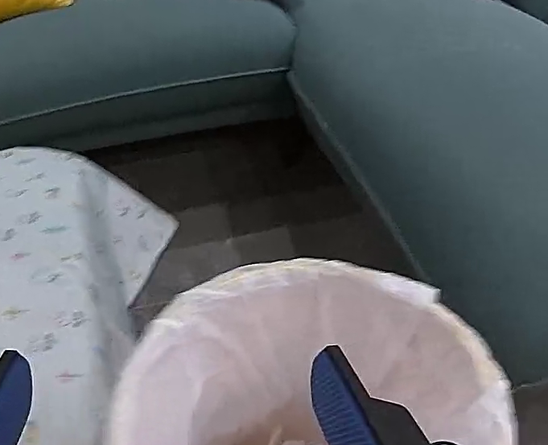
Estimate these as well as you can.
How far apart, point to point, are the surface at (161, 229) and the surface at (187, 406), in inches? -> 12.1
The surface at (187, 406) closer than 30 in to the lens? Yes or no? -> Yes
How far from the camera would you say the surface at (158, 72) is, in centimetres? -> 89.2
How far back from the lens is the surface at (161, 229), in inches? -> 24.3
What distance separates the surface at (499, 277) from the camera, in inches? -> 19.4
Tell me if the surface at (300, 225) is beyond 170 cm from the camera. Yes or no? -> No
